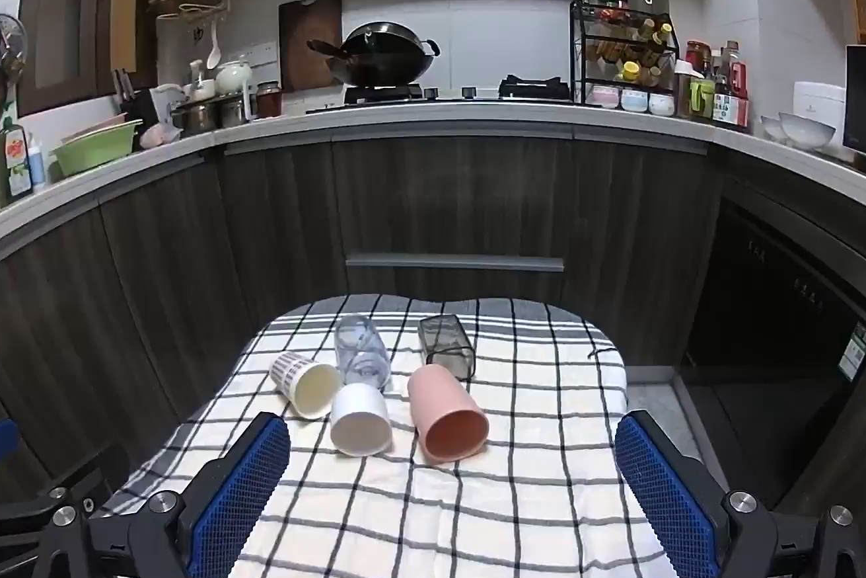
A vertical partition drawn in the image halfway between the white cup at (x=308, y=384) and the pink cup at (x=458, y=435) splits the picture in two. Which part holds the white cup at (x=308, y=384): left or right? Left
A list of the two items meant to run from left to right was accidentally written right to left. Which item heads that mistaken list, the pink cup at (x=458, y=435) or the white cup at (x=308, y=384)? The pink cup
